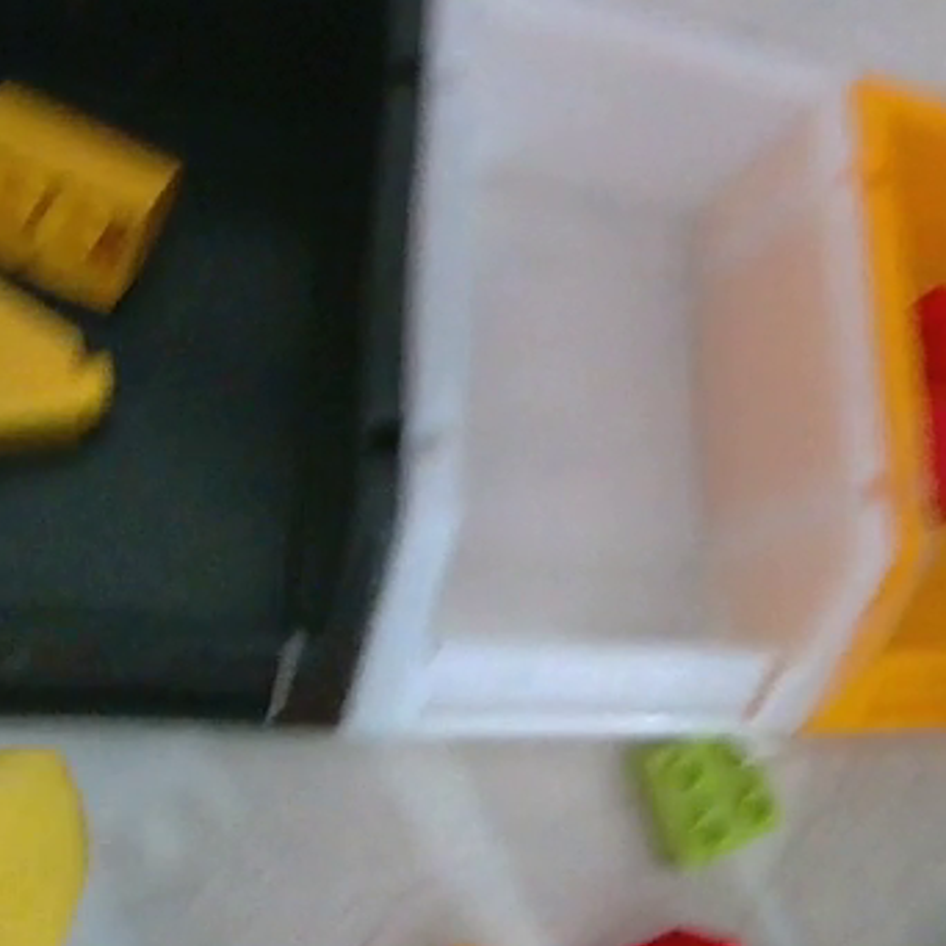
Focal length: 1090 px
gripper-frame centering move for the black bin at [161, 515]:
Left by 11.3 cm / down by 7.3 cm.
